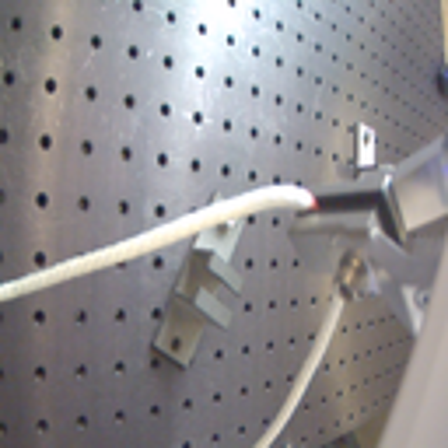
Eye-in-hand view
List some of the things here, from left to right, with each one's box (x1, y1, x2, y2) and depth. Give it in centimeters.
metal bracket: [154, 220, 245, 368], 21.6 cm
metal bracket: [354, 122, 378, 175], 35.1 cm

